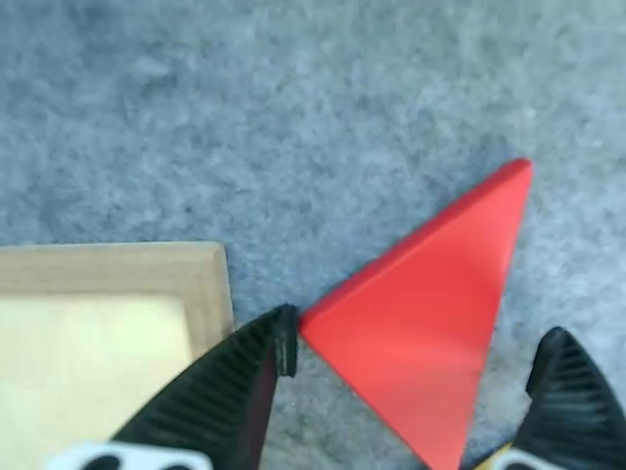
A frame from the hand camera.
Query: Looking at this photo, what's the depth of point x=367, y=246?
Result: approx. 11 cm
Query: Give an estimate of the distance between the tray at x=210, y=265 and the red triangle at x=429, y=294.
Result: approx. 5 cm
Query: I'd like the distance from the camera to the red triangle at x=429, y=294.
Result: approx. 11 cm
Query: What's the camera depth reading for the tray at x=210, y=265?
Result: approx. 11 cm
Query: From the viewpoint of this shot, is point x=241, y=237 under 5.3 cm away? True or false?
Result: false
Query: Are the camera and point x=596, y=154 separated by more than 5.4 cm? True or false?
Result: true
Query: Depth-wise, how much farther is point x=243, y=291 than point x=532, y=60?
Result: approx. 2 cm
